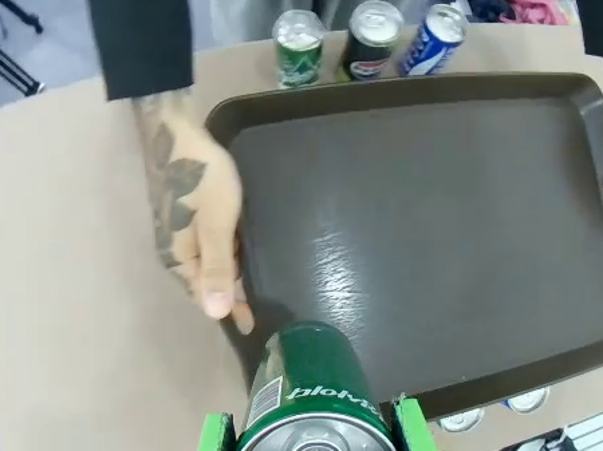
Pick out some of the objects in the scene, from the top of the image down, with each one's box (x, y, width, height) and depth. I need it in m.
- black soda can: [338, 0, 65, 82]; 0.452 m
- blue soda can: [398, 4, 68, 72]; 0.467 m

